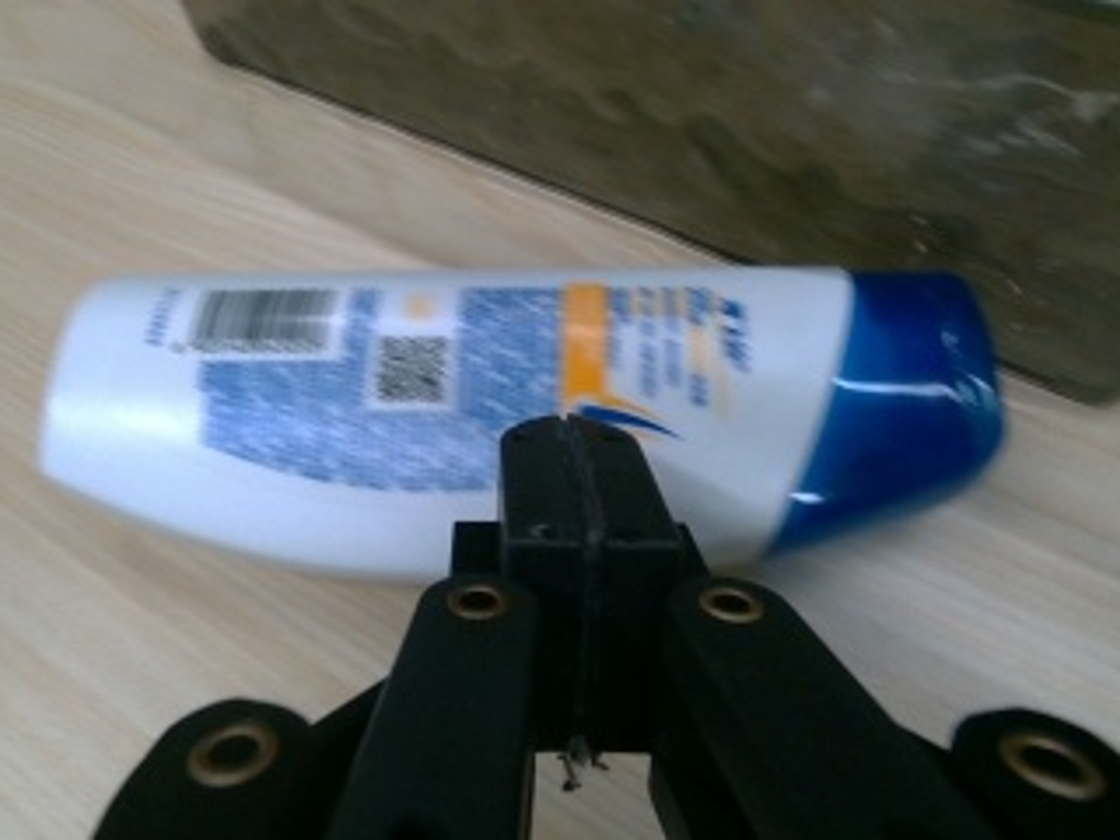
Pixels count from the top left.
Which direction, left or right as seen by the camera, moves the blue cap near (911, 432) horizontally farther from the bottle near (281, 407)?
Right
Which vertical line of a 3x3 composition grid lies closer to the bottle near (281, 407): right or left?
Left
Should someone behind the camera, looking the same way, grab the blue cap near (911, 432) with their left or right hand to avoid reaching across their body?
Right
